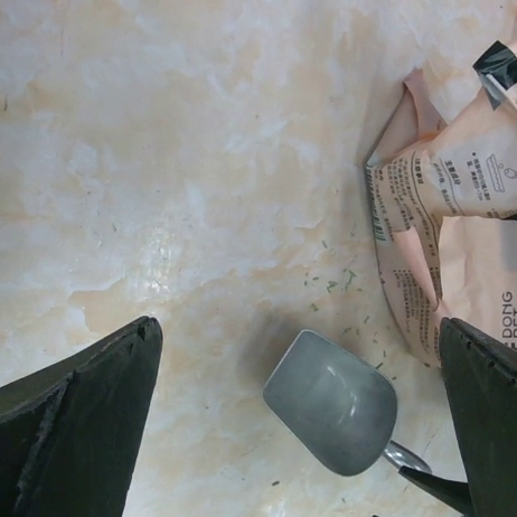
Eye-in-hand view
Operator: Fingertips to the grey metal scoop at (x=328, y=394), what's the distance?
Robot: Close to 25.5 cm.
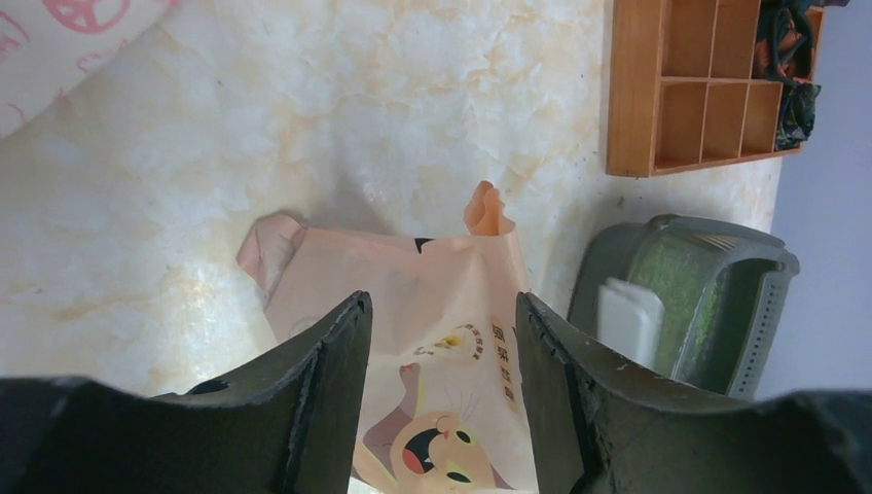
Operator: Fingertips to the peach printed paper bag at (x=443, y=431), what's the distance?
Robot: Close to 12.9 cm.
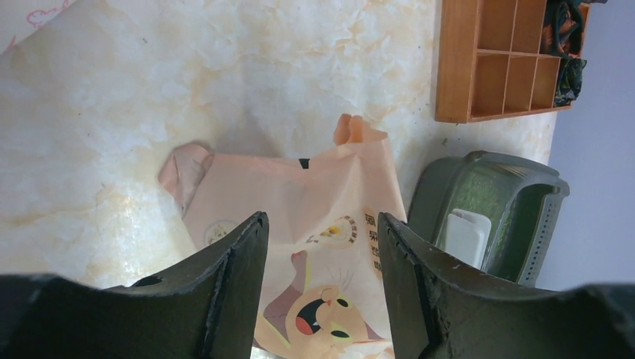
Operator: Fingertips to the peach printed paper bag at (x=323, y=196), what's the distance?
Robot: Close to 5.2 cm.
